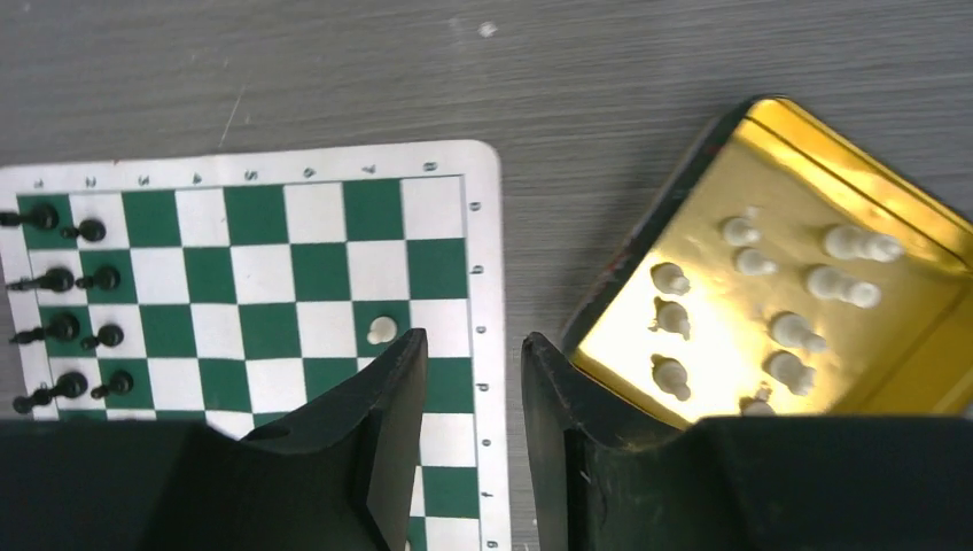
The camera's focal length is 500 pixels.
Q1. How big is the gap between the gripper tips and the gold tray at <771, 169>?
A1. The gold tray at <771, 169> lies roughly 220 millimetres from the fingertips.

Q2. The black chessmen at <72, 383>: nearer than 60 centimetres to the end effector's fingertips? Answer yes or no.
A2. Yes

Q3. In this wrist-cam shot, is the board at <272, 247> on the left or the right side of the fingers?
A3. To grasp the board at <272, 247>, the jaws have to slide left.

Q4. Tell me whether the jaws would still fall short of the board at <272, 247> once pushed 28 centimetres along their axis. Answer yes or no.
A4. No

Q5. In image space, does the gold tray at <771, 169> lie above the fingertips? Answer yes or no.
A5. Yes.

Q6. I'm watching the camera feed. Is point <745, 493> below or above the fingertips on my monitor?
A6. Point <745, 493> appears below the fingertips in the image.

